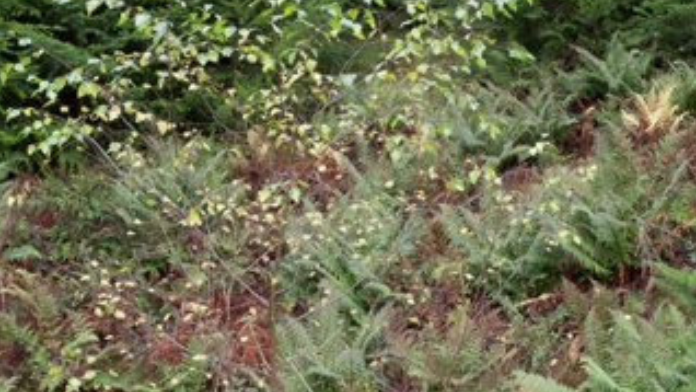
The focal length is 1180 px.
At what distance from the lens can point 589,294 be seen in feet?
24.3

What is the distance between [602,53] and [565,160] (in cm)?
137

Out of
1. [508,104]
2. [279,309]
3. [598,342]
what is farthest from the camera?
[508,104]

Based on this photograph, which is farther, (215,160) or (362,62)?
(362,62)

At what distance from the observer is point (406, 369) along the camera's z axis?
22.8ft

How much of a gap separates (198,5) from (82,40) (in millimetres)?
1049

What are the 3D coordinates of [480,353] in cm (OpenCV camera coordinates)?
(77, 91, 686)

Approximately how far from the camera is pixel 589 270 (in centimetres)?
766

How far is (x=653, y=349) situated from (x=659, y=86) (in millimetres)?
3608

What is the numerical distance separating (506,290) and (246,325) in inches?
67.7

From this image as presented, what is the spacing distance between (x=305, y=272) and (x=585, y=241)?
1888 millimetres

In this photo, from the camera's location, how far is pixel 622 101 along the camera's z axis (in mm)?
9457

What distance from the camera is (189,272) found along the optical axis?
7644 mm

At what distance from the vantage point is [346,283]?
25.6ft

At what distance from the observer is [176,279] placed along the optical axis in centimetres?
836

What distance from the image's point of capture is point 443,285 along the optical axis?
775 centimetres

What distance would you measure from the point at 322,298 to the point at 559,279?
157 cm

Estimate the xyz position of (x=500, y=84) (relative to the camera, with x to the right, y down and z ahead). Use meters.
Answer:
(1.33, -0.97, 10.24)

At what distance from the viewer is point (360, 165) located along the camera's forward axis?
959 cm

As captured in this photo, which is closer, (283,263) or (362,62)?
(283,263)

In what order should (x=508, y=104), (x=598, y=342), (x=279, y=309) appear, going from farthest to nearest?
(x=508, y=104) > (x=279, y=309) > (x=598, y=342)

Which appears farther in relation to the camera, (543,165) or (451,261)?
(543,165)

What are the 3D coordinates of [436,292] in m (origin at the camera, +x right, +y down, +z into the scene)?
(0.58, 0.63, 7.74)
